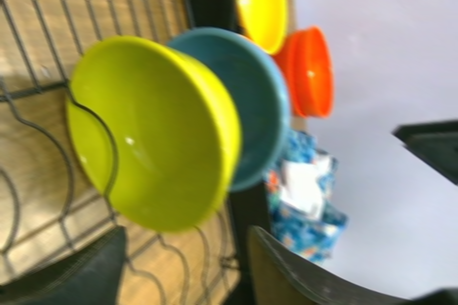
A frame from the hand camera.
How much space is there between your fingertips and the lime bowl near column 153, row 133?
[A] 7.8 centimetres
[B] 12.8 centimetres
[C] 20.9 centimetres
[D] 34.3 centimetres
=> A
